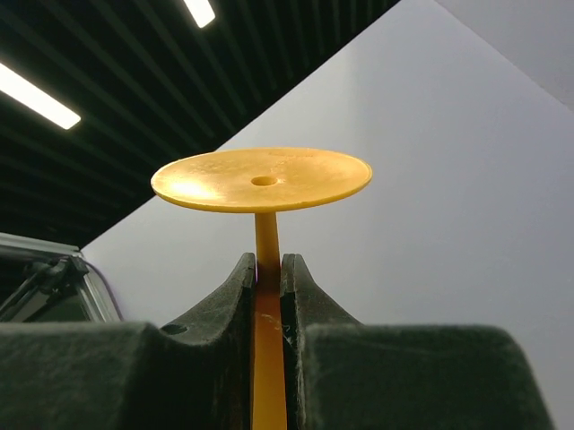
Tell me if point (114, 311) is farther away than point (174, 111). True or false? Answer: false
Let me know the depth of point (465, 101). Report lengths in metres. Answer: roughly 0.72 m
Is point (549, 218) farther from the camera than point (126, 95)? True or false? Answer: false
